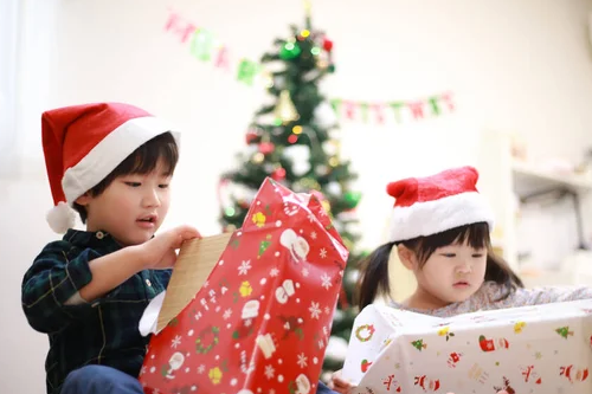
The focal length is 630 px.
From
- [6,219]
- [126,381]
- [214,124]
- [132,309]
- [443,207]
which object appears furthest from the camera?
[214,124]

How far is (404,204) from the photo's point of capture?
150cm

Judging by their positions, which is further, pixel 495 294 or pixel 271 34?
pixel 271 34

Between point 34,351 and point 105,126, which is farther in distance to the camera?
point 34,351

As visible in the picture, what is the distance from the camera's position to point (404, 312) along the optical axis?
45.3 inches

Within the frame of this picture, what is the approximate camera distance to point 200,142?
8.26 ft

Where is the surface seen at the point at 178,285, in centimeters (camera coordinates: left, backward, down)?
(17, -93, 13)

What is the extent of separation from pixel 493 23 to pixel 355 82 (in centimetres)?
115

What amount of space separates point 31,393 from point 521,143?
2578 millimetres

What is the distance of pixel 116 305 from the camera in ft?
3.38

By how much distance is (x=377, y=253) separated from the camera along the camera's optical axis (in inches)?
60.6

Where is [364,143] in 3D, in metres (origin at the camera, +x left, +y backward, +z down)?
(-0.33, -3.03, -0.26)

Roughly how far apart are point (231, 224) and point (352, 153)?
1.07 metres

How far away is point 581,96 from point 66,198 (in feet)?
12.0

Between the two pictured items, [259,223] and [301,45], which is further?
[301,45]

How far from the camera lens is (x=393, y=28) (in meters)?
3.25

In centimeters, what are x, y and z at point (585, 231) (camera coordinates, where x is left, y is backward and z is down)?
(-167, -354, 20)

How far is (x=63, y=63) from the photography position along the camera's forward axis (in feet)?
7.18

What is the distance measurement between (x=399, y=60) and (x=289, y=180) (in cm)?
143

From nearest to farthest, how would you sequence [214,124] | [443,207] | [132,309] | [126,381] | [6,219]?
[126,381] → [132,309] → [443,207] → [6,219] → [214,124]

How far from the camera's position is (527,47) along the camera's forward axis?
378 centimetres

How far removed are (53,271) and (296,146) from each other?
4.03 feet

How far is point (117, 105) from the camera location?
3.92 feet
